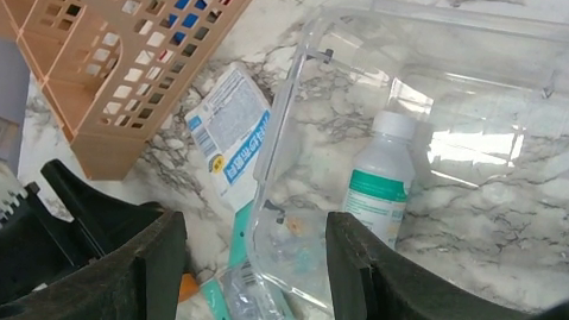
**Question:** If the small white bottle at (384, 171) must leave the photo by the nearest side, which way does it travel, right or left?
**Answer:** right

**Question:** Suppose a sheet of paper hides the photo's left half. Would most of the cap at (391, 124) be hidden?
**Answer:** no

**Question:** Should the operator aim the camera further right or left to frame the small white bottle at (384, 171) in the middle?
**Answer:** right

